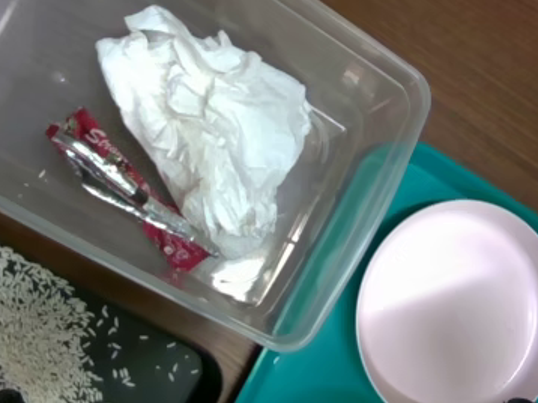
Depth to the napkin, please. Measure in cm. Number only. -> 31.8
Planning a pinch grasp on the napkin: how wide is it? Measure in cm. Number only. -> 10.9
What would the napkin measure tip to tip? Measure in cm. Number only. -> 15.4
